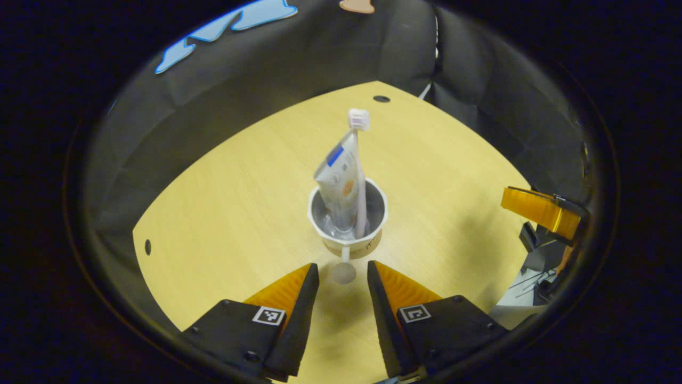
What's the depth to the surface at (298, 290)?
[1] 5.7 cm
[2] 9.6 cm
2
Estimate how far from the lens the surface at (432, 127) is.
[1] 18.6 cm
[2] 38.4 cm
2
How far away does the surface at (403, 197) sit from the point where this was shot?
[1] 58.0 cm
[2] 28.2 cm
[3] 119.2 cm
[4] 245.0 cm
2
